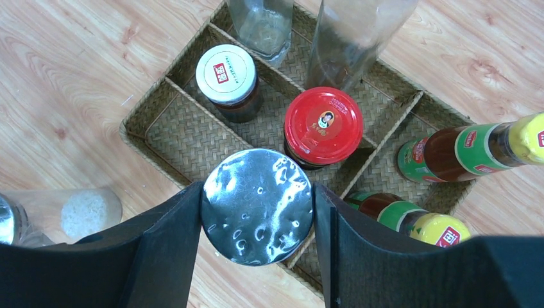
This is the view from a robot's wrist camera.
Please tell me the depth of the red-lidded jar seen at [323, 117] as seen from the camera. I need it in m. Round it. 0.23m
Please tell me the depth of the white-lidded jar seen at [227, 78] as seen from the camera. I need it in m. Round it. 0.28m
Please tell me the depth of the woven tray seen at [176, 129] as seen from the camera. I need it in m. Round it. 0.37m
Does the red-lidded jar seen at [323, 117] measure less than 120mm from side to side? yes
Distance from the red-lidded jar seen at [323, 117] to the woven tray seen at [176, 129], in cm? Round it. 22cm
